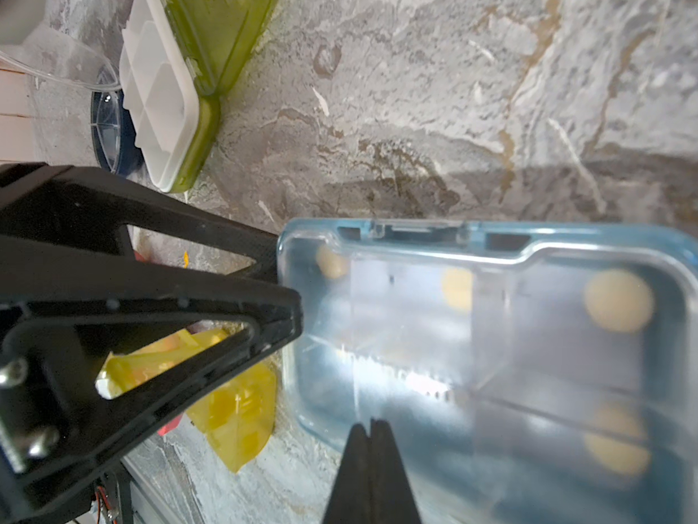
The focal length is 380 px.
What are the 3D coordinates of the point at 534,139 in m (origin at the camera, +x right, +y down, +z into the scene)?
(0.045, -0.028, 0.087)

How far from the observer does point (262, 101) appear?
164 mm

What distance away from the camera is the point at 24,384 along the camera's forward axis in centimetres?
9.6

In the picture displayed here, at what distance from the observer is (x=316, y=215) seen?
0.488 feet

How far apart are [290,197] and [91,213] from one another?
68 millimetres

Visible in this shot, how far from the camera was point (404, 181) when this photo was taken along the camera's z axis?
0.382ft

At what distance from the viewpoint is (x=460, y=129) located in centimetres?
10.0

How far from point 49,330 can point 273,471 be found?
13.3 cm

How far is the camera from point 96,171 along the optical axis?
136mm

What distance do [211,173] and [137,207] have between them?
74 millimetres

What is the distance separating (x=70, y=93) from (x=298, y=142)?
0.385m

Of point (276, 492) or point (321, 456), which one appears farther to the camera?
point (276, 492)

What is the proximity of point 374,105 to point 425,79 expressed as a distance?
20 mm

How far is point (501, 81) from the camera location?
91 millimetres

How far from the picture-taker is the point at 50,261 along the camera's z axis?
8.9 centimetres

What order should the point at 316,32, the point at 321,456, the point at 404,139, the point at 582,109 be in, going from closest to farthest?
the point at 582,109 < the point at 404,139 < the point at 316,32 < the point at 321,456

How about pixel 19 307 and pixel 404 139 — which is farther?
pixel 404 139

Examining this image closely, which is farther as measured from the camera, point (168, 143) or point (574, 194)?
point (168, 143)

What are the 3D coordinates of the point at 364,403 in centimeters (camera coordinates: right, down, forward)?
(0.5, 4.2, 12.7)

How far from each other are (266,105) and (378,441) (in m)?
0.133

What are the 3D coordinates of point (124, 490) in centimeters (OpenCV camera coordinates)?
(-21.1, 20.1, 39.5)

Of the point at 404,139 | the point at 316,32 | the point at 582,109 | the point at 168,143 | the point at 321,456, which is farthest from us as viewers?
the point at 168,143

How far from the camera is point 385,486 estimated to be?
75 millimetres
